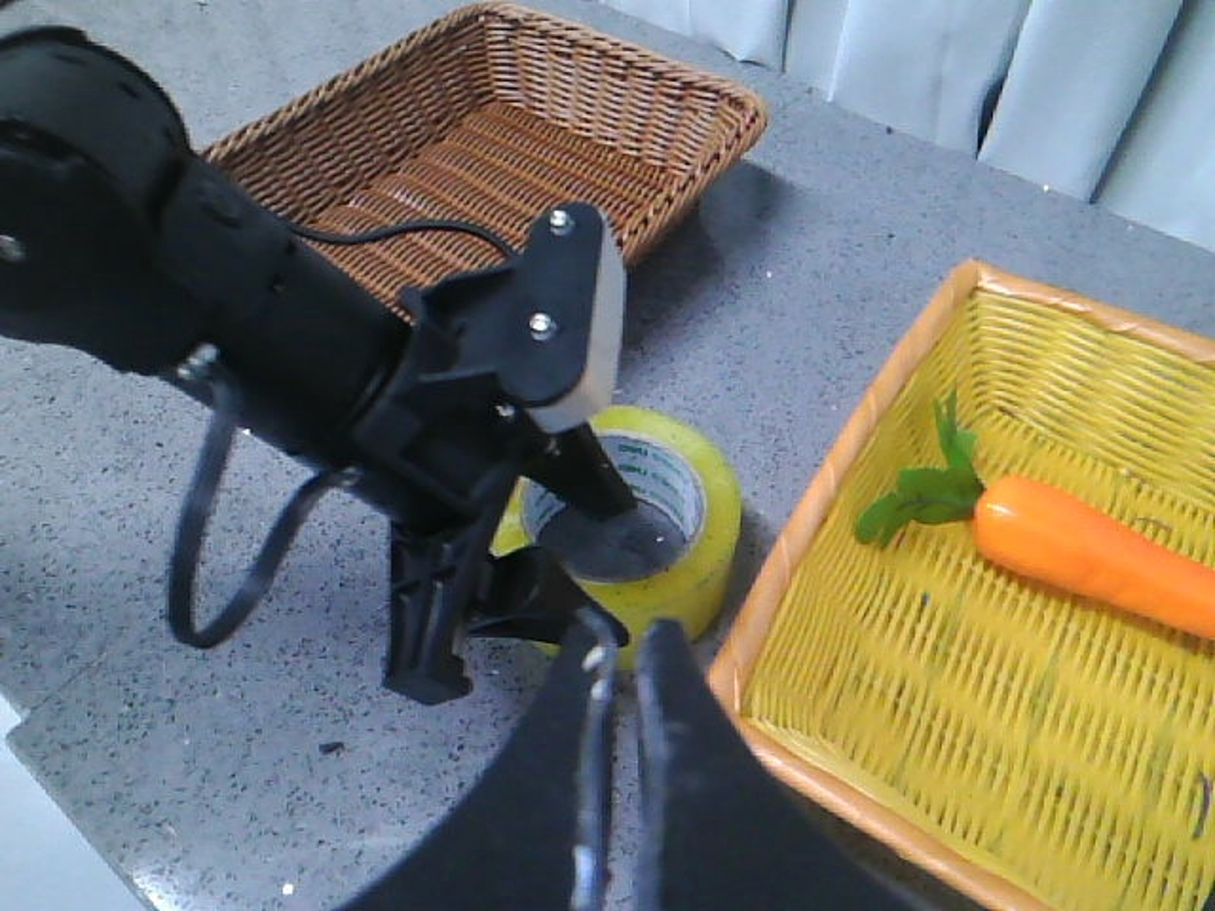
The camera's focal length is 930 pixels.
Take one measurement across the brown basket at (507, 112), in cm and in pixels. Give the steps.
True size ≈ 26.6 cm
Opposite edges: (289, 103), (742, 153)
Size in pixels = √((742 - 289)² + (153 - 103)²) = 456 px
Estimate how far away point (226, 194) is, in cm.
24.5
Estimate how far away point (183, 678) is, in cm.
39.3
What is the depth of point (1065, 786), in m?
0.356
